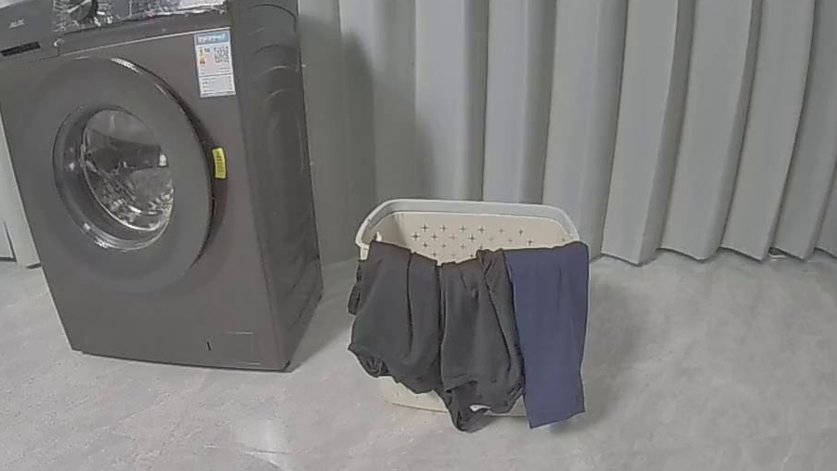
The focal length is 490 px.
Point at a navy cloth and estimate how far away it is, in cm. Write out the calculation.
Pixel: (547, 277)
Edges: (518, 338), (585, 329)
Span in the image = sqrt((585 - 518)^2 + (338 - 329)^2) = 68 px
Real span ≈ 10.6 cm
Depth = focal length * real span / span in the image = 490 * 10.6 / 68 = 76.4 cm
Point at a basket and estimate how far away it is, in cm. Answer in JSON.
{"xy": [448, 232], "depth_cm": 100.9}
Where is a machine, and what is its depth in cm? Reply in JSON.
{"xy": [150, 93], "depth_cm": 74.2}
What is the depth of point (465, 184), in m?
1.386
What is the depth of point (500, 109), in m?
1.325
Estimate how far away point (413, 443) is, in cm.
84.4
